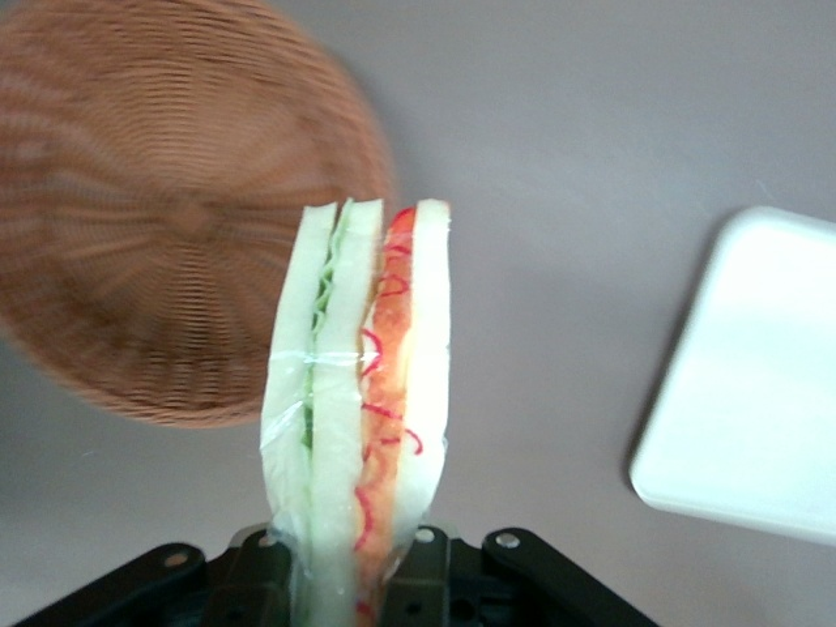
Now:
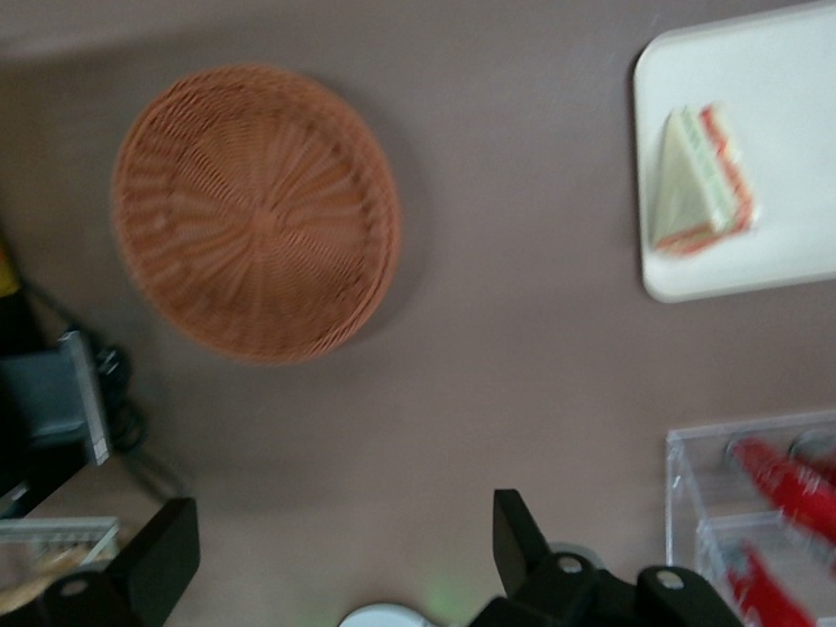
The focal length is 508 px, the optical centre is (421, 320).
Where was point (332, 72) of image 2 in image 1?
[365, 67]
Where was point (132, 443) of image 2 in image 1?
out of view
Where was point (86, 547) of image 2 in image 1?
out of view
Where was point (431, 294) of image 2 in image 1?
hidden
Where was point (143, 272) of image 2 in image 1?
out of view
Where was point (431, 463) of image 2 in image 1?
hidden
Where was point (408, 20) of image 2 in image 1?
[490, 49]
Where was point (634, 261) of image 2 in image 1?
[628, 449]
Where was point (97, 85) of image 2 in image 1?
out of view
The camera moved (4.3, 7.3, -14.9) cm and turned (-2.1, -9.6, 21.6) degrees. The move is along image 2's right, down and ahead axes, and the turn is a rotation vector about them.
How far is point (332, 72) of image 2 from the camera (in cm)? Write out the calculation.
Same point in image 1: (365, 67)
Lens distortion: small
Without the rotation = (365, 67) rotated by (2.1, 9.6, -21.6) degrees = (356, 72)
Disparity in x = 356 - 332 = 24 px
Pixels from centre = 356 - 421 = -65 px
Depth = (focal length * move right - pixels from centre * move ahead) / disparity = (508 * 4.3 - (-65) * (-14.9)) / 24 = (2184.4 - 968.5) / 24 = 1215.9 / 24 = 50.7 cm
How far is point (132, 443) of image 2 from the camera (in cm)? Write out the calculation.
Same point in image 1: out of view, so can't triangulate
Depth ≈ 61.8 cm
